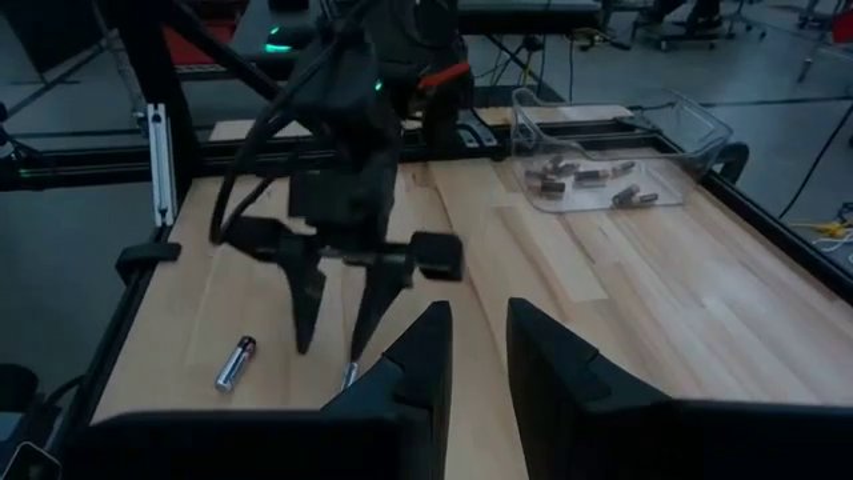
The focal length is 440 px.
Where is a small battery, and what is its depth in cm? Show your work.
Pixel: (247, 346)
Endpoints: (221, 389), (251, 338)
Apparent size = √((251 - 221)² + (389 - 338)²) = 59 px
True size ≈ 4.9 cm
Depth = focal length × true size / apparent size = 440 × 4.9 / 59 = 36.5 cm
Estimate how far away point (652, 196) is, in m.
0.591
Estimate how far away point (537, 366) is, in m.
0.078
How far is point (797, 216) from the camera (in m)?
2.000
